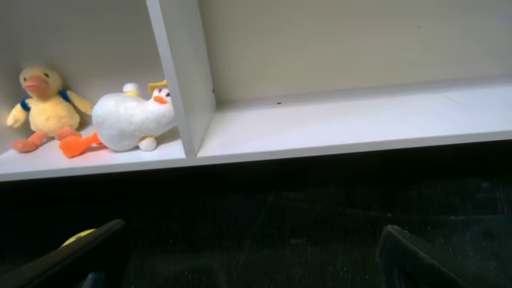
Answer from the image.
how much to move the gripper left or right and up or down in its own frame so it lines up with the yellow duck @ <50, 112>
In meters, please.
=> left: 0.318 m and down: 0.069 m
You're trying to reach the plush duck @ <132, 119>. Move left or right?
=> left
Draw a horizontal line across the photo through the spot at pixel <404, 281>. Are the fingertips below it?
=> no
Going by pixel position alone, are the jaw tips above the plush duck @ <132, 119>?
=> no
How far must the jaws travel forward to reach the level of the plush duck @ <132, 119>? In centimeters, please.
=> 22.0 cm
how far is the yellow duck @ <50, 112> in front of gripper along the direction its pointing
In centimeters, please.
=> 29.6 cm
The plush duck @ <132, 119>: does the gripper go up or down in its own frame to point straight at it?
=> down
